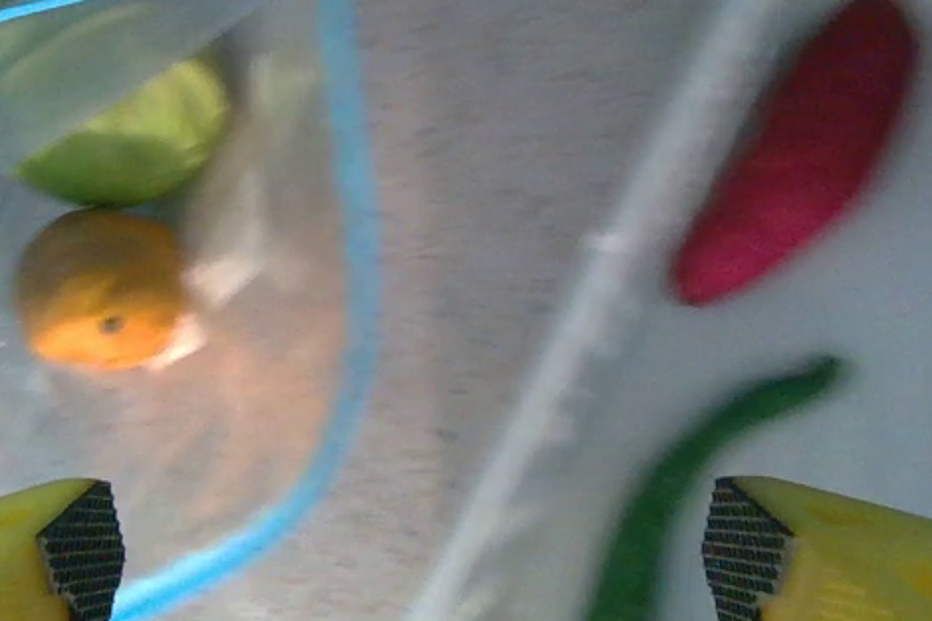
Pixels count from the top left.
- Please estimate the fingertips' distance from the cabbage at (129, 133). Use centimetres.
- About 24.6 cm.
